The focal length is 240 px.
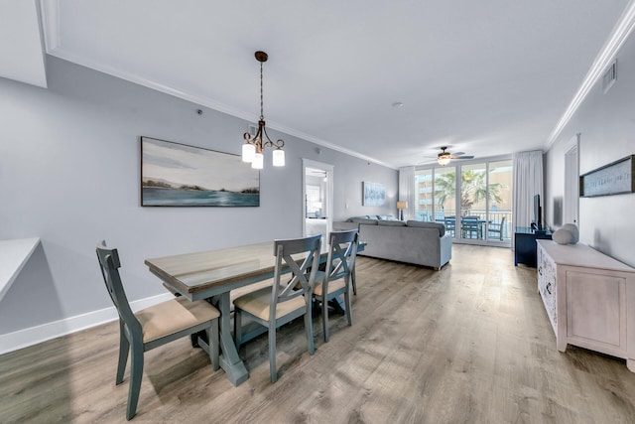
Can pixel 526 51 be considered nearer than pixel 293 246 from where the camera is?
No

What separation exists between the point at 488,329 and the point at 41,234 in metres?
3.99

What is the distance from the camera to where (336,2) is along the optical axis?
5.21 ft

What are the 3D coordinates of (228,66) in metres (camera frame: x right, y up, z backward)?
(-0.84, 1.38, -2.30)

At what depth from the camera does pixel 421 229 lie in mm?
4250

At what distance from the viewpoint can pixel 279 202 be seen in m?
3.98

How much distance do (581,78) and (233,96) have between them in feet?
12.4

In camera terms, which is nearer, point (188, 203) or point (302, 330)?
point (302, 330)

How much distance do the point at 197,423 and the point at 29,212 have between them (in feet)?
7.16

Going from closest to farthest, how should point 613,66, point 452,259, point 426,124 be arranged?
point 613,66, point 426,124, point 452,259

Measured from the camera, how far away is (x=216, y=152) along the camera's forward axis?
123 inches

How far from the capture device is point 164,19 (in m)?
1.74

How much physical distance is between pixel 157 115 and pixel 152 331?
2.30 m

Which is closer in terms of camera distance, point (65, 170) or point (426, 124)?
point (65, 170)

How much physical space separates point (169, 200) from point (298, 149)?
7.66 ft

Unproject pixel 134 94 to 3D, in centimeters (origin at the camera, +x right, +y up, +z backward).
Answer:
(-188, 121, -250)

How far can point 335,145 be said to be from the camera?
5.20 meters

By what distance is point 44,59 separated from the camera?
5.90 feet

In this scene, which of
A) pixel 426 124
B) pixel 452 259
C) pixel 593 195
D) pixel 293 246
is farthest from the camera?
pixel 452 259

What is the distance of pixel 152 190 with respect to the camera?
8.55 ft

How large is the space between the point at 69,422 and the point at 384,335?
209 centimetres

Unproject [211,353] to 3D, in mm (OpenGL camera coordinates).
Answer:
(-729, -979, -1679)

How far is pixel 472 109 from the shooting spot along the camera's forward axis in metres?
3.30
